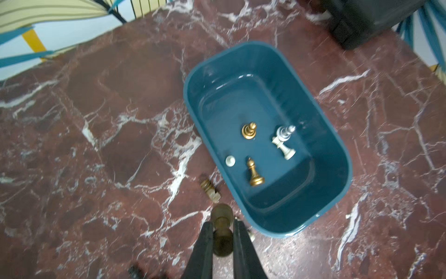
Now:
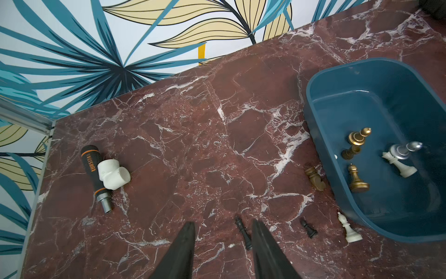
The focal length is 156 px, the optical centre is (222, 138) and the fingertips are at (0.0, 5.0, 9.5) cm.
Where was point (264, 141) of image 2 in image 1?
[153, 161]
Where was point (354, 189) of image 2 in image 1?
[252, 186]
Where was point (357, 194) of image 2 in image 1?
[255, 190]
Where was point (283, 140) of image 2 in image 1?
[174, 154]
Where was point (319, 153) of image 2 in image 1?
[212, 159]
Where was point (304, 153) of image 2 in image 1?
[198, 163]
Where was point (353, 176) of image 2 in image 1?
[252, 171]
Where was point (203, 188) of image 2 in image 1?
[81, 248]
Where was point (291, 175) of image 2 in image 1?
[187, 193]
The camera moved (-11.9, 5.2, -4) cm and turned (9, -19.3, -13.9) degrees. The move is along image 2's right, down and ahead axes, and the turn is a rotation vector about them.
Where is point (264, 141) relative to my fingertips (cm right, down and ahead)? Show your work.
Same point in image 1: (153, 161)
Lens distortion: small
With the camera's turn undone = (153, 161) rotated by (-9, 19.3, 13.9) degrees = (202, 173)
Disparity in x = 202 - 264 = -62 px
Pixels from centre = 202 - 222 = -20 px
Depth = (focal length * move right - pixels from centre * move ahead) / disparity = (156 * (-11.9) - (-20) * (-4)) / (-62) = (-1856.4 - 80) / (-62) = -1936.4 / (-62) = 31.2 cm
Right of the camera = (x - centre x) * depth / focal length = (264 - 222) * 31.2 / 156 = 8.4 cm
Down from the camera = (y - centre y) * depth / focal length = (141 - 138) * 31.2 / 156 = 0.6 cm
Offset = (right, down, depth) - fingertips = (8.4, 0.6, 31.2) - (0.0, 5.0, 9.5) = (8.4, -4.4, 21.7) cm
If I closed now, would that point be between the fingertips? no
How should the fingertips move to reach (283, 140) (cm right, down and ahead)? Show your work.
Same point in image 1: (174, 154)
Lens distortion: small
With the camera's turn undone = (174, 154) rotated by (-9, 19.3, 13.9) degrees = (222, 172)
Disparity in x = 222 - 283 = -61 px
Pixels from centre = 222 - 222 = 0 px
Depth = (focal length * move right - pixels from centre * move ahead) / disparity = (156 * (-11.9) - 0 * (-4)) / (-61) = (-1856.4 - 0) / (-61) = -1856.4 / (-61) = 30.4 cm
Right of the camera = (x - centre x) * depth / focal length = (283 - 222) * 30.4 / 156 = 11.9 cm
Down from the camera = (y - centre y) * depth / focal length = (140 - 138) * 30.4 / 156 = 0.4 cm
Offset = (right, down, depth) - fingertips = (11.9, 0.4, 30.4) - (0.0, 5.0, 9.5) = (11.9, -4.6, 20.9) cm
If I closed now, would that point be between the fingertips? no
